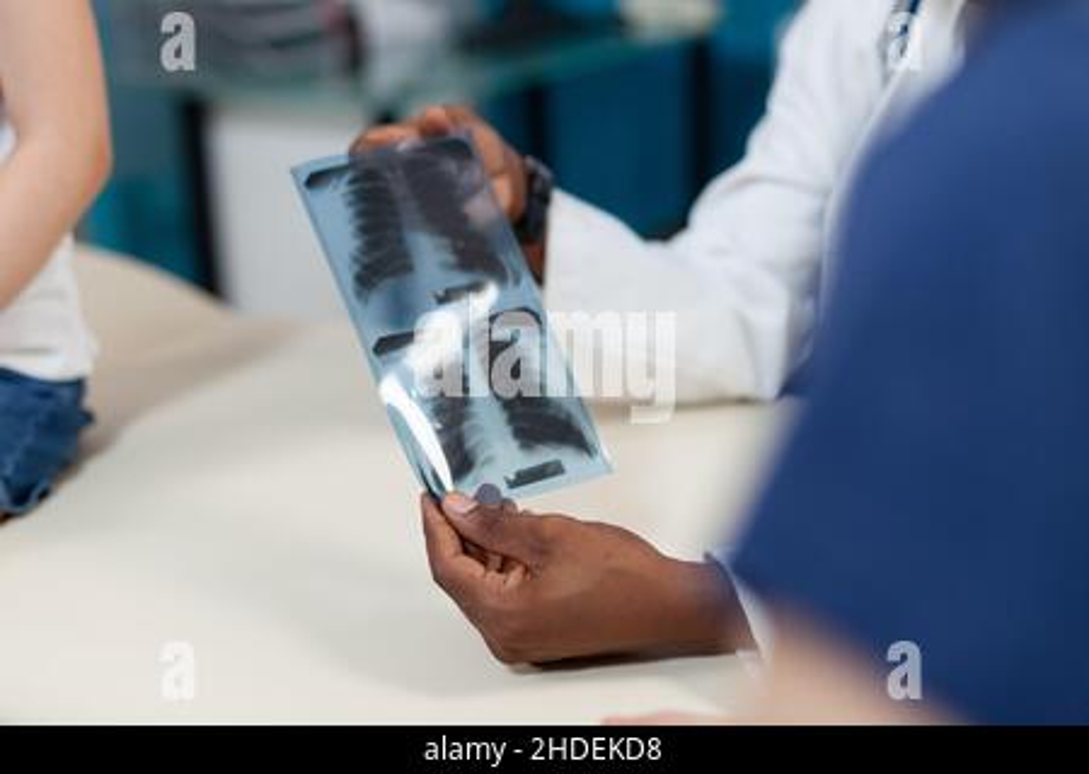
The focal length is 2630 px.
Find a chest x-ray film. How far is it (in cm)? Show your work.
Pixel: (451, 320)
Edge pixels: (364, 156), (538, 489)
Apparent size = √((538 - 364)² + (489 - 156)²) = 376 px
True size ≈ 20.5 cm
Distance from the camera = focal length · true size / apparent size = 2630 · 20.5 / 376 = 143.4 cm
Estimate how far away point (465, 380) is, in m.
1.412
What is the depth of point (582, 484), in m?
1.410
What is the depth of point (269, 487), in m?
1.604
